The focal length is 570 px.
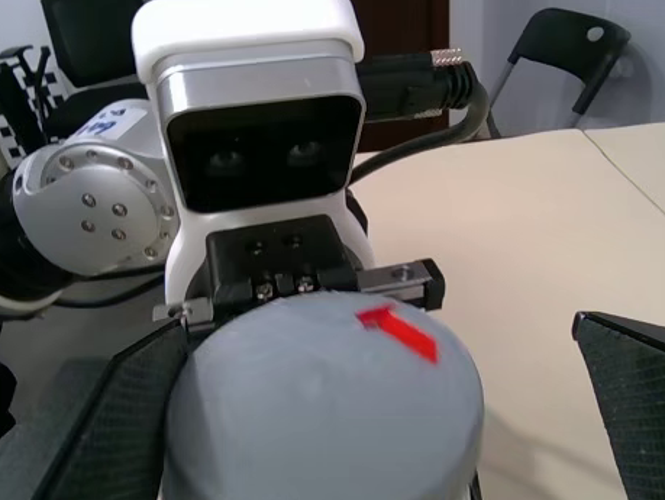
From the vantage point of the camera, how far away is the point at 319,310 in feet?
0.307

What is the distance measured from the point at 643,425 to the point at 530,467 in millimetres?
208

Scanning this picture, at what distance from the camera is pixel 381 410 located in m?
0.080

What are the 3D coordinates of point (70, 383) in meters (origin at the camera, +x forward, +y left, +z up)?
(0.069, 0.032, -0.016)

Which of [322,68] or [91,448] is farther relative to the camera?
[322,68]

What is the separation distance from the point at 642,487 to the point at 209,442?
63mm

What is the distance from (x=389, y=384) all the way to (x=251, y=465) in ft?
0.074

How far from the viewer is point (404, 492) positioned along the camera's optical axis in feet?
0.238

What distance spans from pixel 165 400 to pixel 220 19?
0.245 ft

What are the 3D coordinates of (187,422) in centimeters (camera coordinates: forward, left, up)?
(8.5, 2.2, -2.6)

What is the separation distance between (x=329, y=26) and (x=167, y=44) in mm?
32

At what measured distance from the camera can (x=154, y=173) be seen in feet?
0.690

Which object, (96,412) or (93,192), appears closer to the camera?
(96,412)

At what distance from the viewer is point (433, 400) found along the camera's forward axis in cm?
8.2

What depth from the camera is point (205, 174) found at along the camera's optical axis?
5.09 inches

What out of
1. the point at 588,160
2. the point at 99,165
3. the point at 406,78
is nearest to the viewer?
the point at 406,78

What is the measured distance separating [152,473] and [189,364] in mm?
19

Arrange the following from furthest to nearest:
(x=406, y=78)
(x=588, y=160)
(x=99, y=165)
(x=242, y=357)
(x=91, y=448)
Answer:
(x=588, y=160)
(x=99, y=165)
(x=406, y=78)
(x=242, y=357)
(x=91, y=448)

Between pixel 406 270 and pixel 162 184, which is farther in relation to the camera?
pixel 162 184

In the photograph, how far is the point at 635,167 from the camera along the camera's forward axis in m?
0.509

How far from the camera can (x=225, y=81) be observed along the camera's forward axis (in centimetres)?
11.4

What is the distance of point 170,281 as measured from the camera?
15.6cm

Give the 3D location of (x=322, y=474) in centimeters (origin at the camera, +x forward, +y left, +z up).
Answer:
(7.5, 0.1, -3.0)
